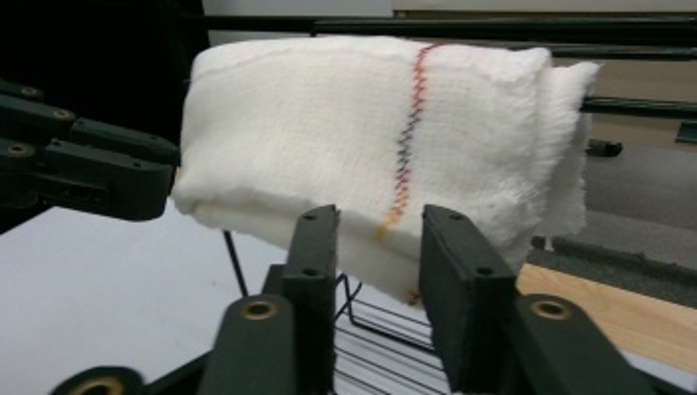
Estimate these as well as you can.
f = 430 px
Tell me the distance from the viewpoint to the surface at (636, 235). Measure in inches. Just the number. 54.8
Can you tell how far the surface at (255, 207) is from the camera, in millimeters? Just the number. 161
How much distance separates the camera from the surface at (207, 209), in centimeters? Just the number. 17.2
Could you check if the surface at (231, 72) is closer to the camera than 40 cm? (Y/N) Y
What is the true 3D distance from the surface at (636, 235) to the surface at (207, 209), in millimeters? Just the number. 1573
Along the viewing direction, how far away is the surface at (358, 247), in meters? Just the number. 0.146
